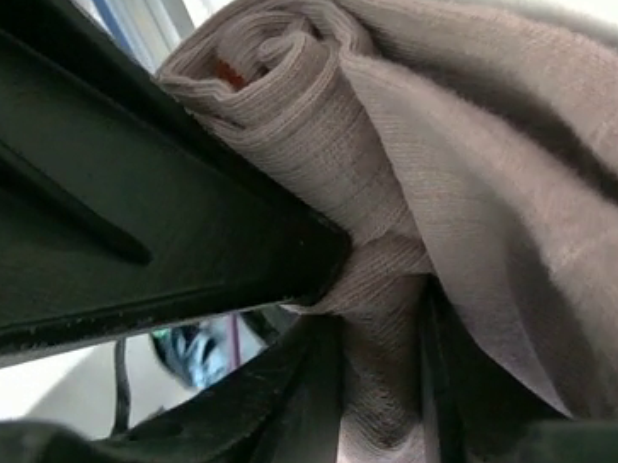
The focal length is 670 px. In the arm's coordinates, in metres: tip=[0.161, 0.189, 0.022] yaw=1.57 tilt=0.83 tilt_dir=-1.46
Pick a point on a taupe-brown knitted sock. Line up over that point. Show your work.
Taupe-brown knitted sock: pixel (492, 154)
Where the gripper would land: (431, 264)
Gap right in the picture ≈ 0.022 m
Gap up in the picture ≈ 0.067 m
Picture right, in the arm's axes = (cos(yaw), sin(yaw)) = (cos(1.57), sin(1.57)) = (0.001, 1.000)
Picture up, in the arm's axes = (-sin(yaw), cos(yaw)) = (-1.000, 0.001)
Move = gap right × picture right + gap up × picture up = 0.022 × (0.001, 1.000) + 0.067 × (-1.000, 0.001) = (-0.067, 0.022) m
Goal = tip + move = (0.161, 0.189) + (-0.067, 0.022) = (0.094, 0.211) m
Distance to move = √((-0.067)² + 0.022²) = 0.071 m
Lined up already (within 0.02 m)? 0.071 ≥ 0.02, so no
